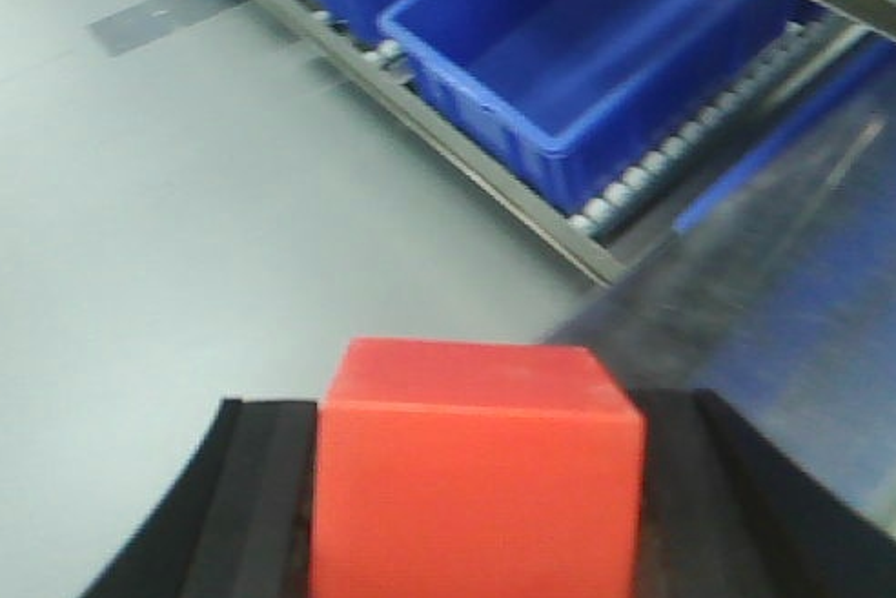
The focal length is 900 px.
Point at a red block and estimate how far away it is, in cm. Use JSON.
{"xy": [476, 511], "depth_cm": 9.5}
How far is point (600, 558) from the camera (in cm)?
9.8
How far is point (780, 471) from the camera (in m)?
0.095
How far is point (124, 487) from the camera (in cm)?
117.4
